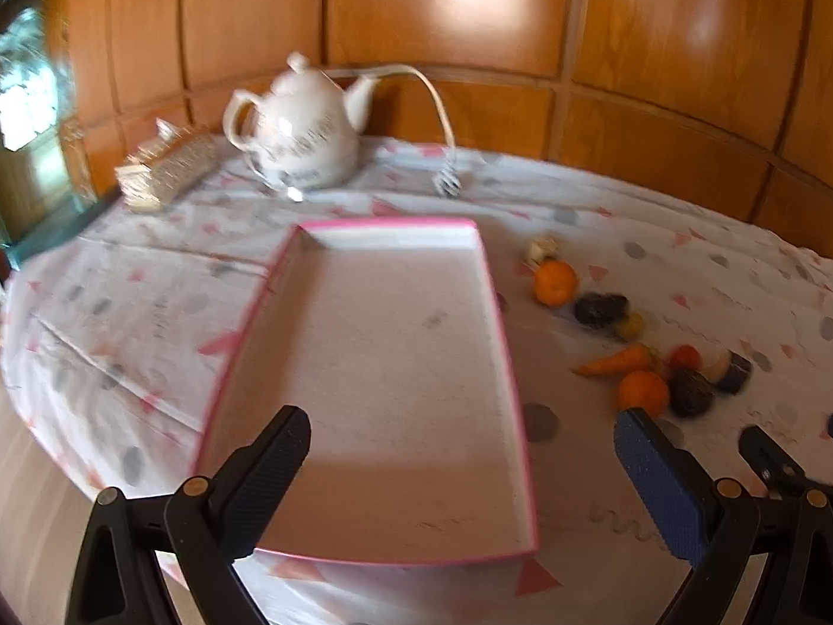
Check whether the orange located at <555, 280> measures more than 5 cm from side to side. no
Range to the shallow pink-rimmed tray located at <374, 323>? The estimated depth of the shallow pink-rimmed tray located at <374, 323> from the camera is 28.4 cm.
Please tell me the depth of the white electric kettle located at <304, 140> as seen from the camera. Judging by eye, the white electric kettle located at <304, 140> is 40.8 cm from the camera.
